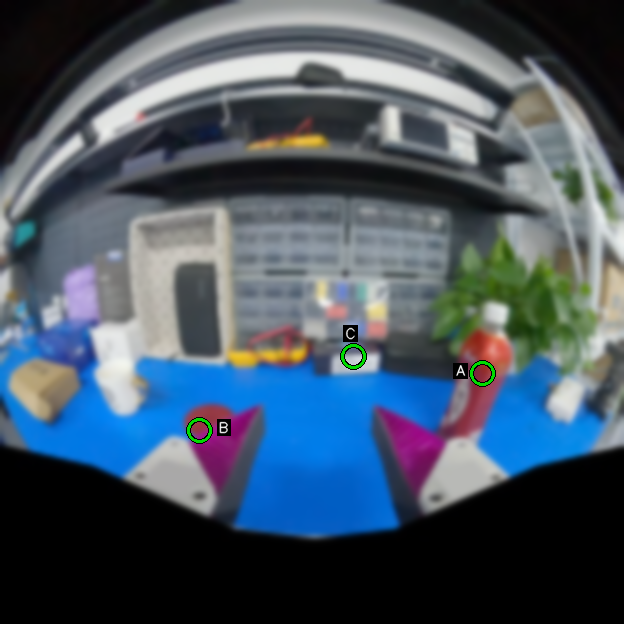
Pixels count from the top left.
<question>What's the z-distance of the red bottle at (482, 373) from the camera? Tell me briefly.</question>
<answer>About 8.3 inches.</answer>
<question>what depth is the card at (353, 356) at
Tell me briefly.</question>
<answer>Estimated at 20.1 inches.</answer>
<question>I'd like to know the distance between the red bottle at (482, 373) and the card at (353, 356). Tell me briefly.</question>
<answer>Somewhere around 12.4 inches.</answer>
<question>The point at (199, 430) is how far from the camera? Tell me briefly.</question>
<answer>Close to 12.9 inches.</answer>
